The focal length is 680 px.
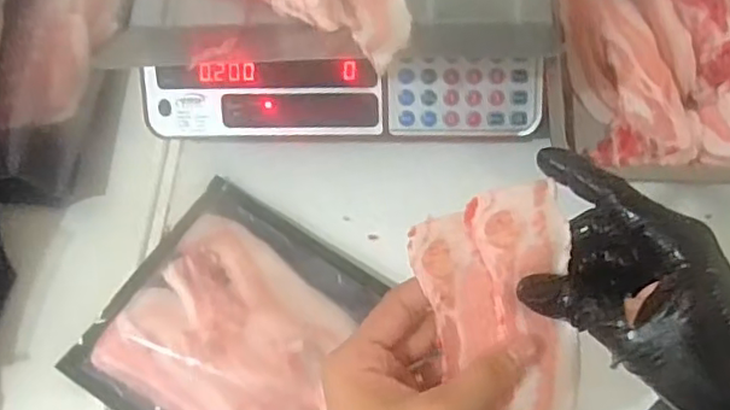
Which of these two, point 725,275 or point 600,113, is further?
point 600,113

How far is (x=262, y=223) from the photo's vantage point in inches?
23.79

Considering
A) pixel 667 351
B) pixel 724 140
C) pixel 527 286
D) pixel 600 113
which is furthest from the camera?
pixel 600 113

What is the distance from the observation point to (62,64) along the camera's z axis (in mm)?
686

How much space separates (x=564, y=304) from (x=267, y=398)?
0.881 feet

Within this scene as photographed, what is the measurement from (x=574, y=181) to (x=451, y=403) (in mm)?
132

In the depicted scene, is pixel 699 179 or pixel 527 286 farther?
pixel 699 179

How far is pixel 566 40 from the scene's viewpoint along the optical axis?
0.638m

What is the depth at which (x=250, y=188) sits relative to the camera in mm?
619

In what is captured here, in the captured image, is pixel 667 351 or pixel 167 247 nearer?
pixel 667 351

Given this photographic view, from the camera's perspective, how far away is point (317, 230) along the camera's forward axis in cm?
60.3

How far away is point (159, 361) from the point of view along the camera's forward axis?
0.554m

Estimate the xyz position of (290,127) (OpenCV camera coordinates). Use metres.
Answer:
(-0.065, -0.068, 0.606)

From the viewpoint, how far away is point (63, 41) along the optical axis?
27.34 inches

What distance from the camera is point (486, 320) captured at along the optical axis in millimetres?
362

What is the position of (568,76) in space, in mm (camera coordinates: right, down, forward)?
(194, -122, 635)

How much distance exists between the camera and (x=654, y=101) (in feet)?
1.882

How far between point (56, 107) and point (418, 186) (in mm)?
353

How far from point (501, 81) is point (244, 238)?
10.13 inches

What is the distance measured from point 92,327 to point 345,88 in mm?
291

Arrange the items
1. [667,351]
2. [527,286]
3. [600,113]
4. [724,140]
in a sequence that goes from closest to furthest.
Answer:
[667,351]
[527,286]
[724,140]
[600,113]

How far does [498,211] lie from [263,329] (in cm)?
26.1

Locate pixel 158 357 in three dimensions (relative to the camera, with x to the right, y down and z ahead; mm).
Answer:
(-162, 120, 555)
